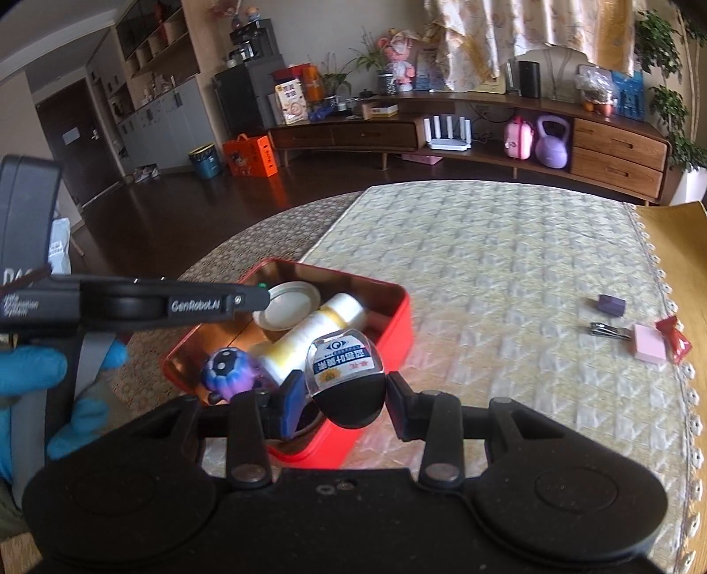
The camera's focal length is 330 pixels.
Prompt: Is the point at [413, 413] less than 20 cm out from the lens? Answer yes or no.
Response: Yes.

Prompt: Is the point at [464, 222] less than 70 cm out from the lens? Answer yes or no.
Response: Yes.

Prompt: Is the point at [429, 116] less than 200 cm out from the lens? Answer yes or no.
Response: Yes.

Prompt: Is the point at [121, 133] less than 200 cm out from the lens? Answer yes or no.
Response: No.

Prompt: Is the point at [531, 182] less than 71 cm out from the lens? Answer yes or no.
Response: No.

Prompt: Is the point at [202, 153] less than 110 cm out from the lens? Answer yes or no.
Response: No.

